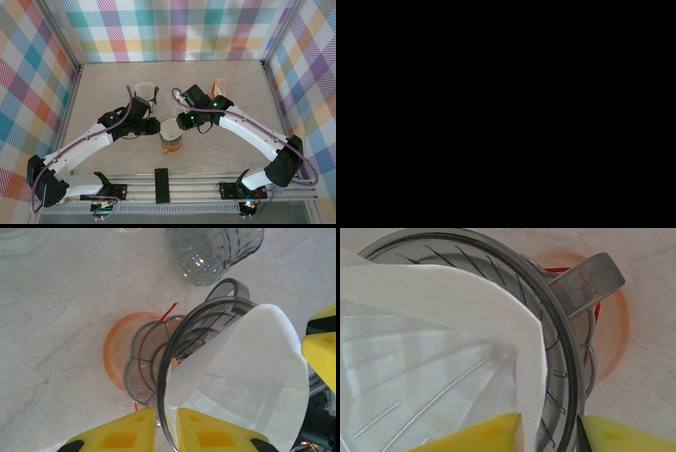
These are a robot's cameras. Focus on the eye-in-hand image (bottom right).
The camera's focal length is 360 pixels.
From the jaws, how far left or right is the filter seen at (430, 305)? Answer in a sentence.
The side-to-side move that centers the gripper on the filter seen at (430, 305) is 1.6 inches left.
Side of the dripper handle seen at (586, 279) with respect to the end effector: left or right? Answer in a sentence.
Measured against the claw, the dripper handle seen at (586, 279) lies right.
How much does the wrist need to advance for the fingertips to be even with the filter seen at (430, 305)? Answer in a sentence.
The approach depth from the fingertips to the filter seen at (430, 305) is about 1.5 inches.
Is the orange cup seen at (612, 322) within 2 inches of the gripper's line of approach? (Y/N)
N.
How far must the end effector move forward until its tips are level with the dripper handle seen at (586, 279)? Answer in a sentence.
To be level with the dripper handle seen at (586, 279), the gripper must still advance 1.7 inches.
